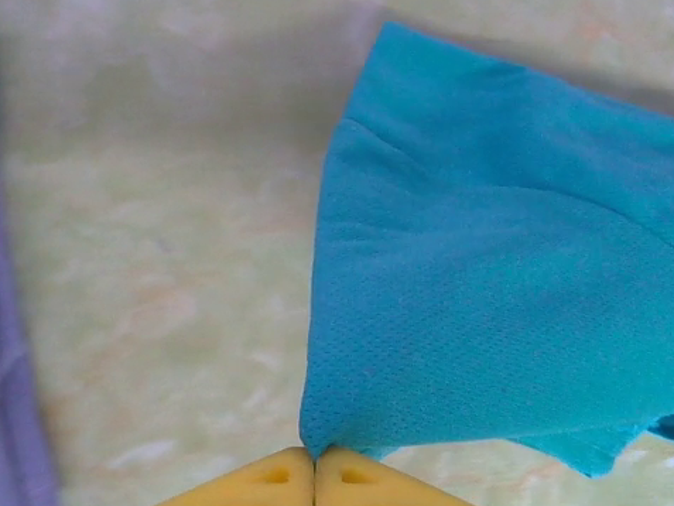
In this picture, how far from the camera is the surface at (618, 81)? A rough figure will do. Answer in a sentence. From where the picture was taken, the surface at (618, 81) is about 25 cm away.
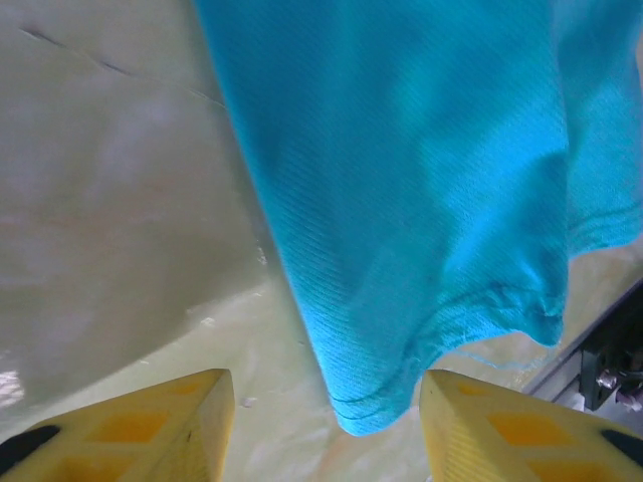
In this picture, how far from the camera is the surface at (370, 450)? A rough figure will do. Answer in a sentence. From where the picture was taken, the surface at (370, 450) is about 17 cm away.
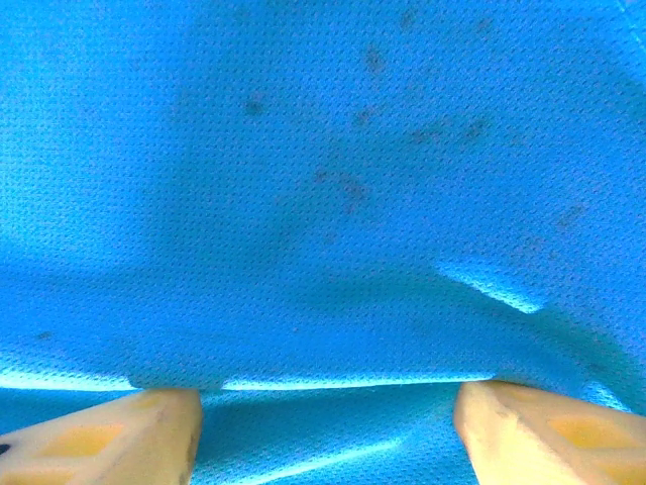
In this picture, how far from the camera is the surface at (262, 121)? A rough figure will do. Answer in a sentence. From where the picture was taken, the surface at (262, 121) is about 8 cm away.
